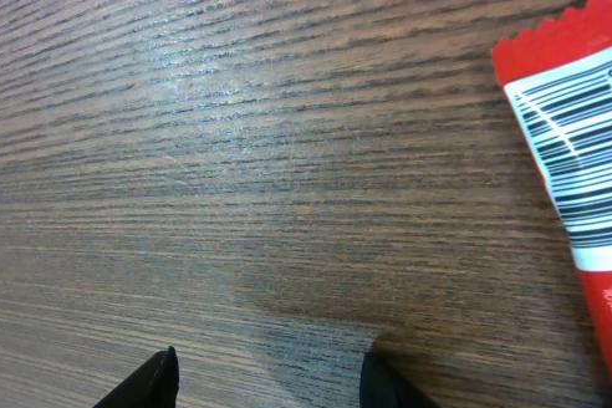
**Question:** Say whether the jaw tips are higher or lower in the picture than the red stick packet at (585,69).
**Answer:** Lower.

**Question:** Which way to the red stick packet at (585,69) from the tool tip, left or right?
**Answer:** Right.

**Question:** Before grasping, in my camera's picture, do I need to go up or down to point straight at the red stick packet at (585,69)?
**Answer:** Up.

